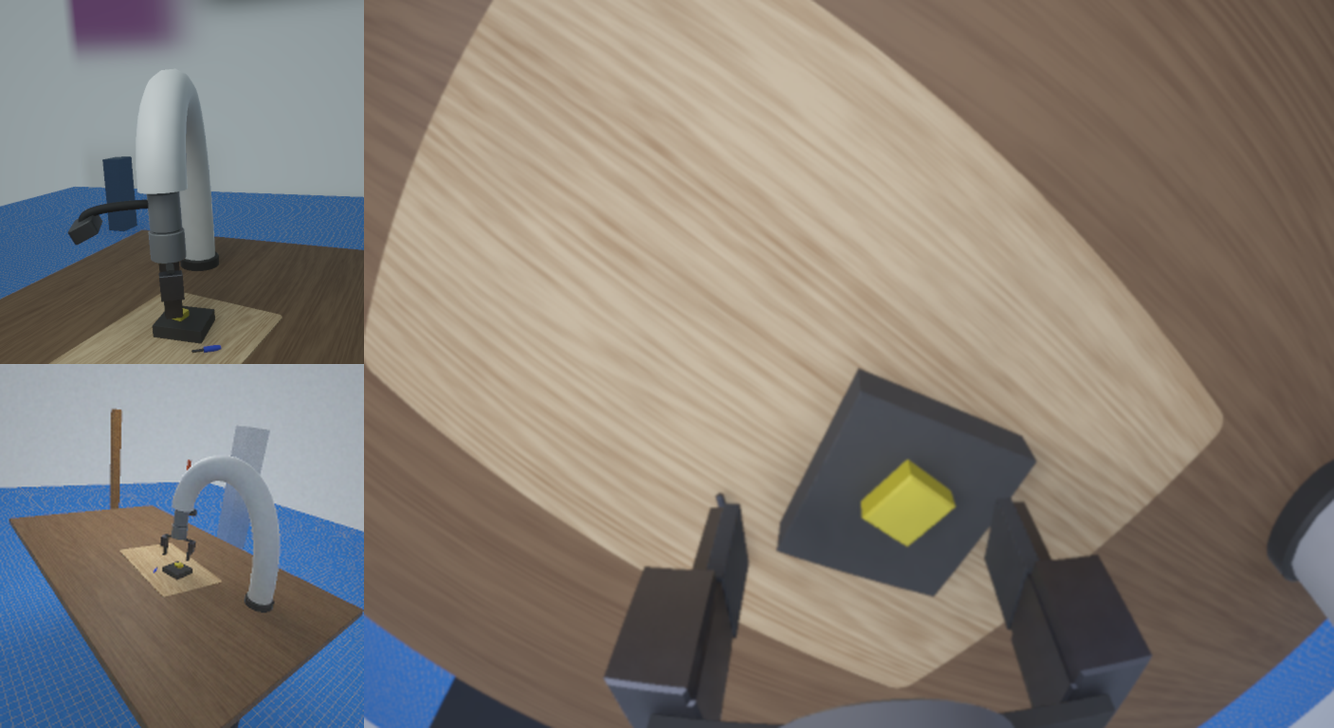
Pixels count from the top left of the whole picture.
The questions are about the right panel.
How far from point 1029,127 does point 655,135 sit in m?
0.128

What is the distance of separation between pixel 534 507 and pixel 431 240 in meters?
0.137

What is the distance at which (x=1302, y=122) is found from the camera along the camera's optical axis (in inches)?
6.08

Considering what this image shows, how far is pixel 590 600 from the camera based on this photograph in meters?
0.251

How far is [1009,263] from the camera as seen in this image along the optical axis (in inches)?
7.07

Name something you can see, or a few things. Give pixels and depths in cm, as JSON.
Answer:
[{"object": "block", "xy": [908, 502], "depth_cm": 18.0}, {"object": "box", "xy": [870, 455], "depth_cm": 18.6}]

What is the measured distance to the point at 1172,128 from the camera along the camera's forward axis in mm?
160

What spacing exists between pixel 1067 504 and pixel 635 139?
0.235m

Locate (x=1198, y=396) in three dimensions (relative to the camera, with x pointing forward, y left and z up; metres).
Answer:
(0.204, -0.160, -0.014)

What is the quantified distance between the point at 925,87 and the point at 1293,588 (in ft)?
1.426

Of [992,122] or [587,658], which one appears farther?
[587,658]

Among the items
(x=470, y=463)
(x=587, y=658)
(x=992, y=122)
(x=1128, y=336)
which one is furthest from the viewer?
(x=587, y=658)

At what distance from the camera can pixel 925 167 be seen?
166mm

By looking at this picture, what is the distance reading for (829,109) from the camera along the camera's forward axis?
0.158 metres

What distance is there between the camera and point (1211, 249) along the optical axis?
0.588 ft

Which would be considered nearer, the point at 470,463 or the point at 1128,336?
the point at 1128,336

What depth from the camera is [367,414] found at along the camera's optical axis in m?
0.201

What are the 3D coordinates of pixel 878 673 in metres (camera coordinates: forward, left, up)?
(0.274, -0.017, -0.182)
